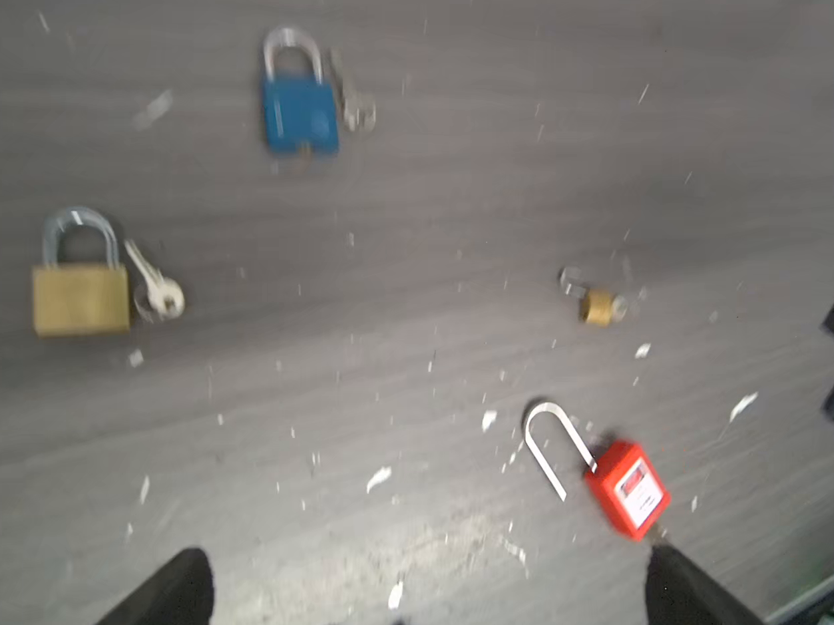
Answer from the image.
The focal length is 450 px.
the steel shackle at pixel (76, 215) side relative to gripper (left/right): left
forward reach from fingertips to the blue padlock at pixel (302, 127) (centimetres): 19.7
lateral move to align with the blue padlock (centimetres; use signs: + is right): -6.2
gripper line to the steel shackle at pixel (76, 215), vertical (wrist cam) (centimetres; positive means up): 3.6
